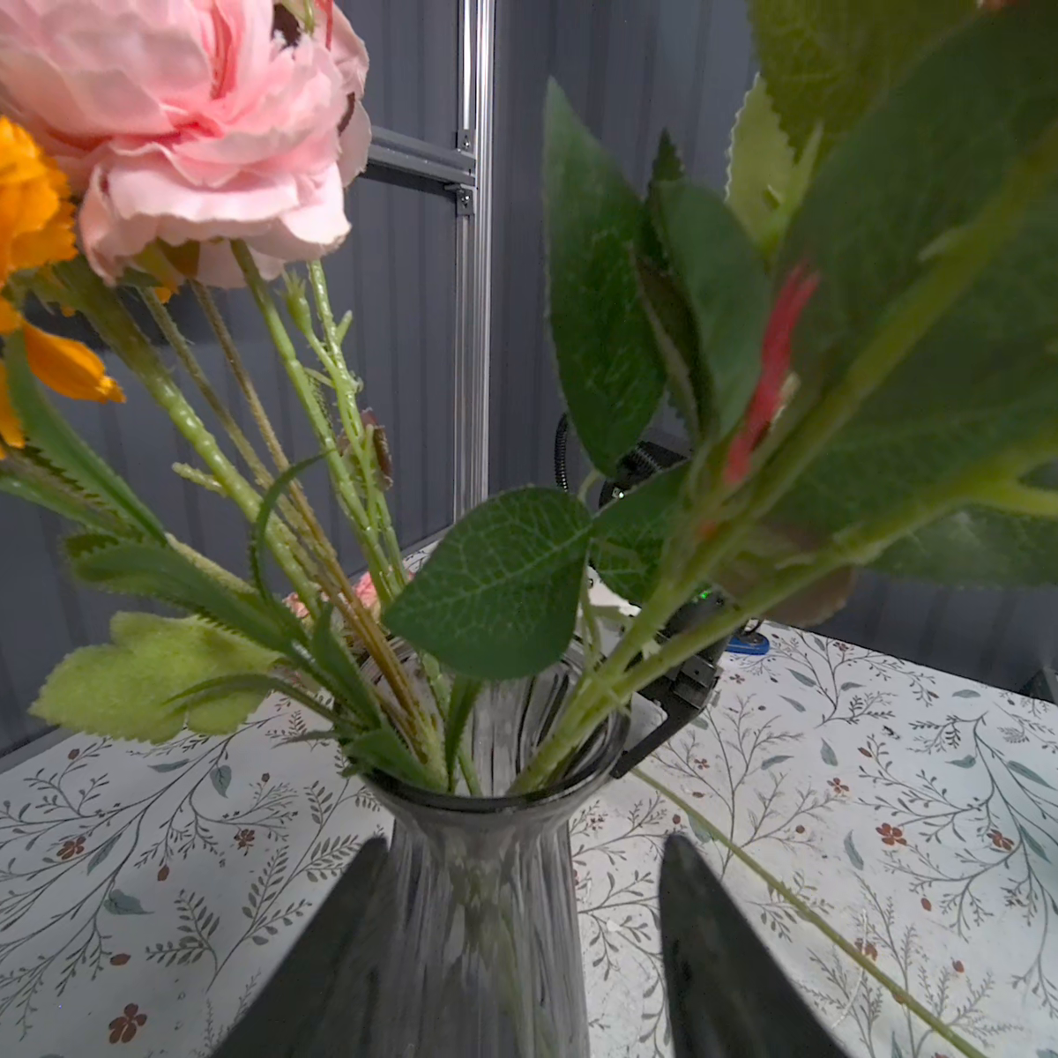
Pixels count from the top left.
1. Looking at the green leaf @ (489,600), how wide is it?
Roughly 3.6 centimeters
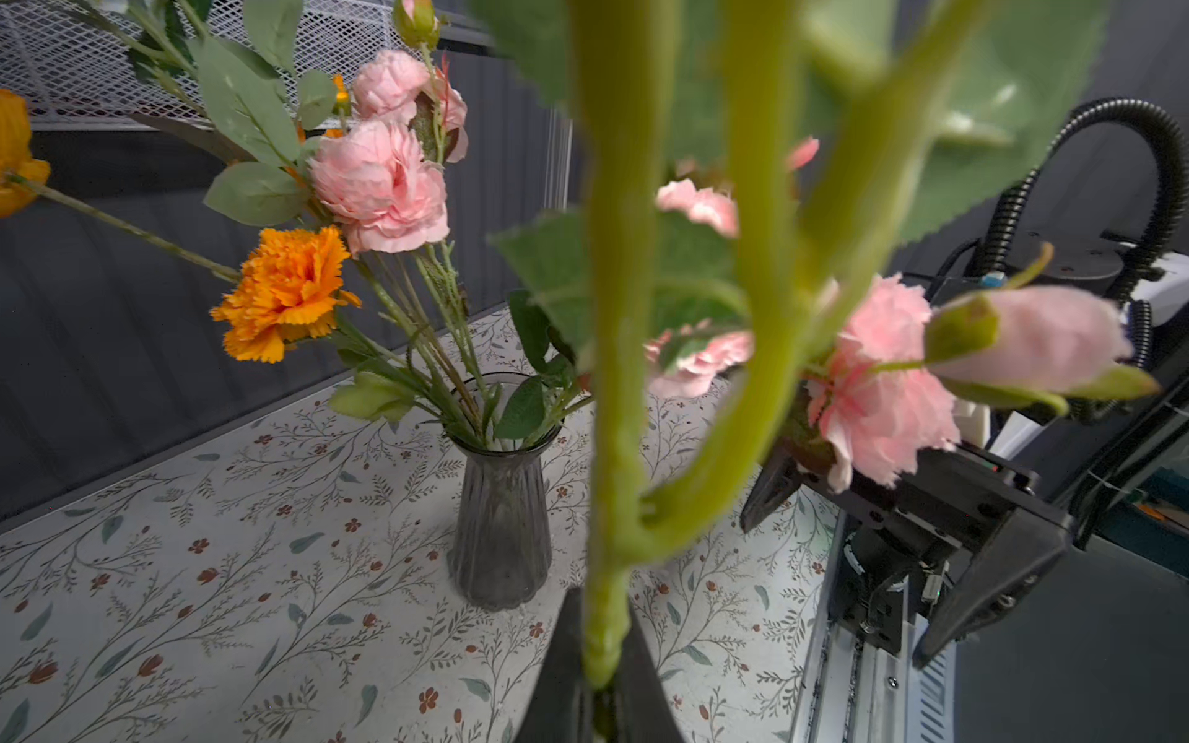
2. Looking at the rose @ (378,184), how wide is it?
Roughly 6.0 centimeters
